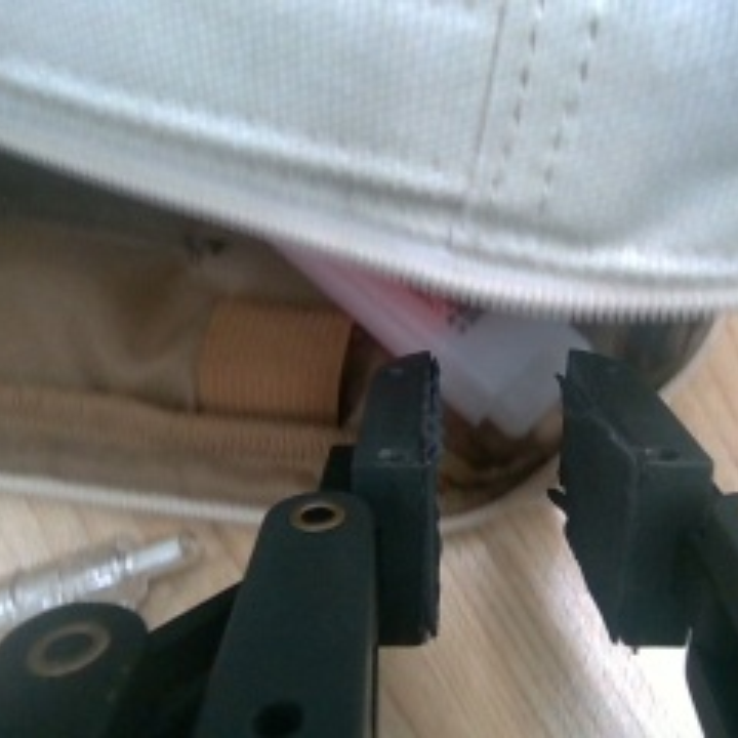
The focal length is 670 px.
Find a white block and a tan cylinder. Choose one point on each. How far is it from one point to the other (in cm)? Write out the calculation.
White block: pixel (505, 345), depth: about 10.3 cm
Tan cylinder: pixel (269, 361), depth: about 10.0 cm
Offset in the image plane: about 3.6 cm
Depth offset = 10.3 - 10.0 = 0.3 cm
Distance = sqrt(offset in the image plane^2 + depth offset^2) = sqrt(3.6^2 + 0.3^2) = 3.6 cm
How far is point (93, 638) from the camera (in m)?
0.055
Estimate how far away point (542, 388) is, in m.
0.103
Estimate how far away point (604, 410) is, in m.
0.082
